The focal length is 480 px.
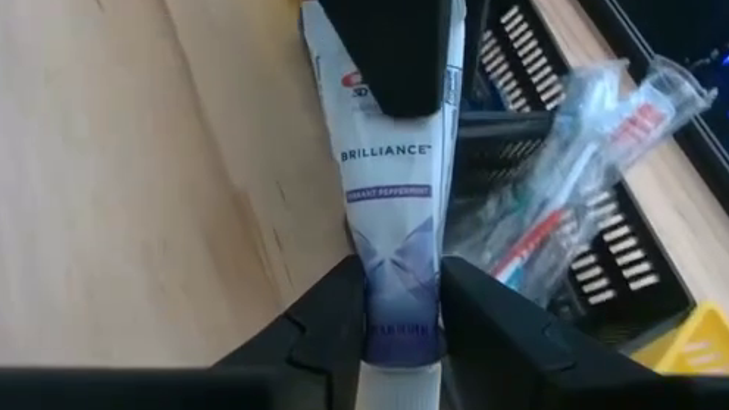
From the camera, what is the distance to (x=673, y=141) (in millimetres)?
409

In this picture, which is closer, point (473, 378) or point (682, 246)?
point (473, 378)

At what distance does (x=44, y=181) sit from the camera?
18.1cm

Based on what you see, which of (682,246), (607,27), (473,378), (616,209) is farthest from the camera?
(607,27)

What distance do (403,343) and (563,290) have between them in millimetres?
200

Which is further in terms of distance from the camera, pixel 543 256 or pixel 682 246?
pixel 682 246

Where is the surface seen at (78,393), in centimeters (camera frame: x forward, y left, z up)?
(3.5, 2.1, -1.4)

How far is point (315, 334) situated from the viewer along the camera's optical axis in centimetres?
6.9

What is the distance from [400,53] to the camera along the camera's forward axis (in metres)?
0.088

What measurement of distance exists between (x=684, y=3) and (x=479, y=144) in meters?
2.186

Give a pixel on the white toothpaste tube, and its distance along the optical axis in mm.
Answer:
(390,203), 94 mm

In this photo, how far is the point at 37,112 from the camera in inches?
7.51

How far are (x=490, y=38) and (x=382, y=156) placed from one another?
257 millimetres

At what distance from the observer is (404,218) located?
9.4 cm

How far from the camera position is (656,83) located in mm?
216

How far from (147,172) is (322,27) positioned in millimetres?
127

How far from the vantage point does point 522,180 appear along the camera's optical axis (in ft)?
0.765

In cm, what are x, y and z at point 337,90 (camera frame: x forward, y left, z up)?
(10.1, 0.6, 2.4)
